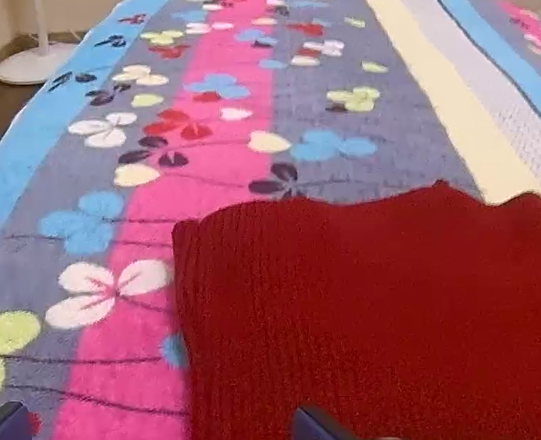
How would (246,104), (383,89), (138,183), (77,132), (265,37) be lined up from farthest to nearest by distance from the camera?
(265,37) > (383,89) > (246,104) > (77,132) > (138,183)

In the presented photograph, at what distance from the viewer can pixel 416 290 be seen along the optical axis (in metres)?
0.31

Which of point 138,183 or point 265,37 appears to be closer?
point 138,183

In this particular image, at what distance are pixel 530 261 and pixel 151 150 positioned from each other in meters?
0.34

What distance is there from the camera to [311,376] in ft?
0.83

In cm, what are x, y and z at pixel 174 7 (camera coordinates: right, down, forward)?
(-16.0, -39.3, 91.1)

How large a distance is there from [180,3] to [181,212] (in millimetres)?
672

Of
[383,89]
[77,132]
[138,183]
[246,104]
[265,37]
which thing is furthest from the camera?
[265,37]

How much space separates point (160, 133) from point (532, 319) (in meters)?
0.37

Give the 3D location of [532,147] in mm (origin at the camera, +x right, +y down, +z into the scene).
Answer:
(325, -95, 593)

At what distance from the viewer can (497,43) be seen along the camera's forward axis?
0.99 metres

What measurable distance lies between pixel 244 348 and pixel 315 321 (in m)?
0.04

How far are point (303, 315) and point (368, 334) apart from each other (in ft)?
0.12

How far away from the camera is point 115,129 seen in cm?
50.5

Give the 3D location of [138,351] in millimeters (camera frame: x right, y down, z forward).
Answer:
(-74, 74, 287)

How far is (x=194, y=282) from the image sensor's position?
0.30 metres

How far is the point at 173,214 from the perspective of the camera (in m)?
0.40

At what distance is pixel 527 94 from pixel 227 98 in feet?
1.62

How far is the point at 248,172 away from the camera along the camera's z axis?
1.516 ft

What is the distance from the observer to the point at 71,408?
9.80 inches

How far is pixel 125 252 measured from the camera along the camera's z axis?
0.36 m

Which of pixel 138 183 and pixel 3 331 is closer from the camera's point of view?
pixel 3 331

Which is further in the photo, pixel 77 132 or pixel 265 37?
pixel 265 37
